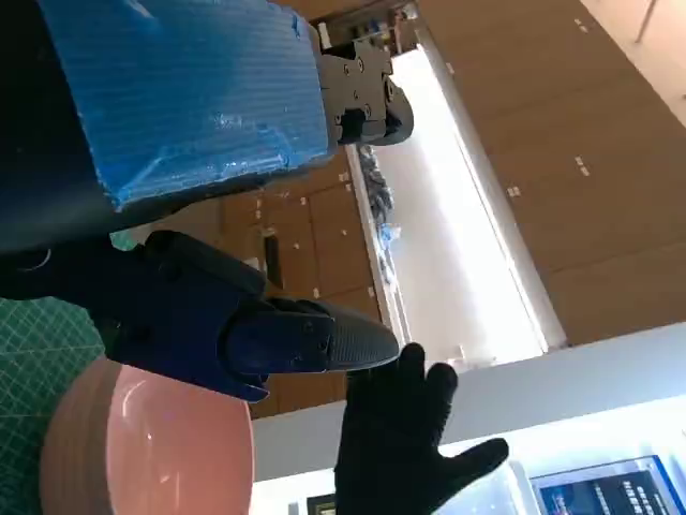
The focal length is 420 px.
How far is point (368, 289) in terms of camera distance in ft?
6.52

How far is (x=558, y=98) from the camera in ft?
7.25

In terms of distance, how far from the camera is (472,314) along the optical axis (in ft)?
6.70

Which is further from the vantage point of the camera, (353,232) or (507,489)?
(353,232)

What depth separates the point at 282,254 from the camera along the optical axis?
2210mm

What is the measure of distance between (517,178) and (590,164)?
0.33 m

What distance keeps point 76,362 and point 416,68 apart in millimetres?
3044

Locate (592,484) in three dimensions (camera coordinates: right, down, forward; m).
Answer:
(0.575, 0.514, 0.954)

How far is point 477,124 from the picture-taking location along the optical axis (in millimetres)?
2284

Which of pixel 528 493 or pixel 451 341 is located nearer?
pixel 528 493

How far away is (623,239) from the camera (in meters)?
1.75

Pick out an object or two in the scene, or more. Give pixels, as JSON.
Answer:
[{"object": "bowl", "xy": [140, 452]}]

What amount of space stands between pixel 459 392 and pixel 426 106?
2.21 m

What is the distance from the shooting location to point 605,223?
180.5 cm

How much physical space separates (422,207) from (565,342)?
107.6cm

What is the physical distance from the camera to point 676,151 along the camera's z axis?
6.168 feet

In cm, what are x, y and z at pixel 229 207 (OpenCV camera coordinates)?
(-66.3, -31.2, 249.6)
